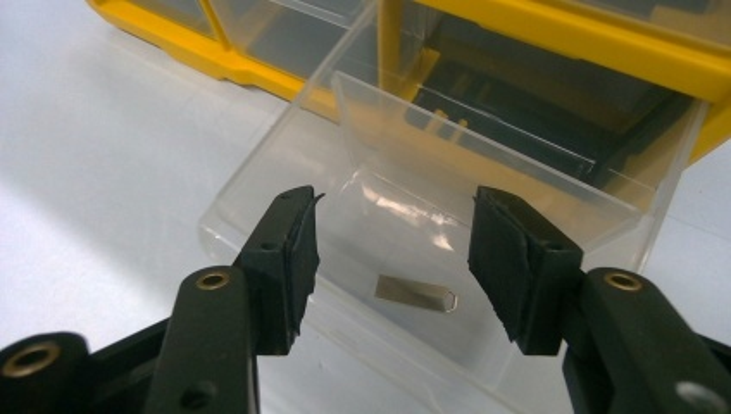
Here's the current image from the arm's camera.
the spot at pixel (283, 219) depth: 8.5 cm
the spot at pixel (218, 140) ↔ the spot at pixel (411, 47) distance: 14.2 cm
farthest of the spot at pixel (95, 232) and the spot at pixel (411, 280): The spot at pixel (95, 232)
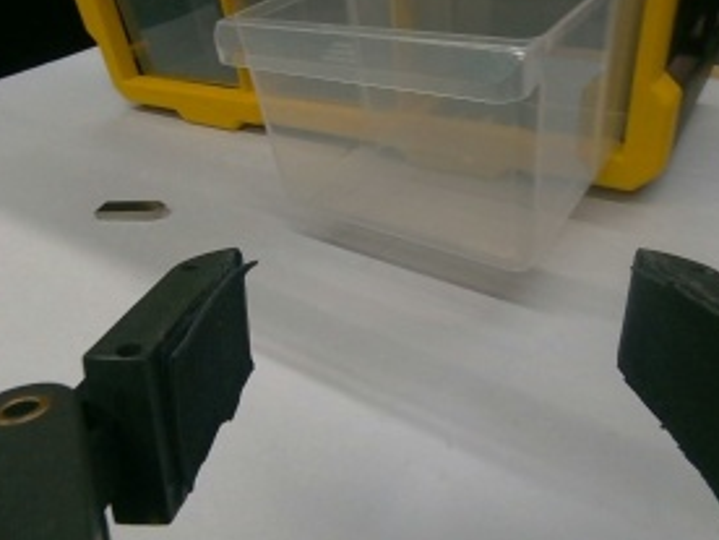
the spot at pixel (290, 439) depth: 17.6 cm
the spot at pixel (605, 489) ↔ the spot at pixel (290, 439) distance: 9.2 cm
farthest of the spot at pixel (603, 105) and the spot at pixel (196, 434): The spot at pixel (603, 105)
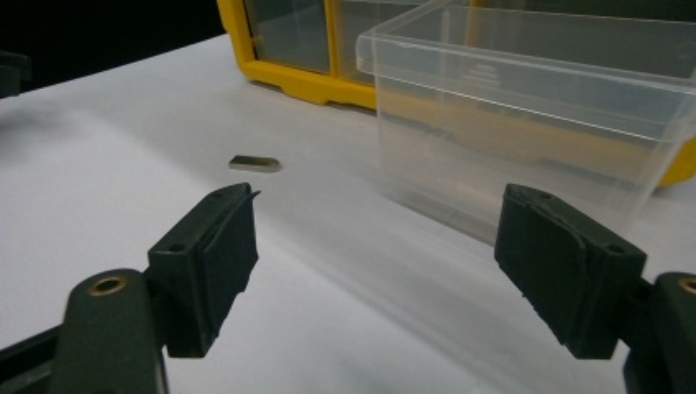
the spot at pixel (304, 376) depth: 14.0 cm
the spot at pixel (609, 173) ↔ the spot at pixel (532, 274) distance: 6.6 cm
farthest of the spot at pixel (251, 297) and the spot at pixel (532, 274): The spot at pixel (251, 297)
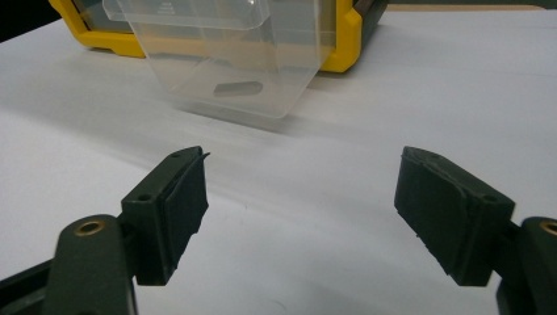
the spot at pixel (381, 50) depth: 30.0 cm
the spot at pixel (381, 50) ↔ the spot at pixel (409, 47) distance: 2.8 cm
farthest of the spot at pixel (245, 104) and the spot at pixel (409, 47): The spot at pixel (409, 47)
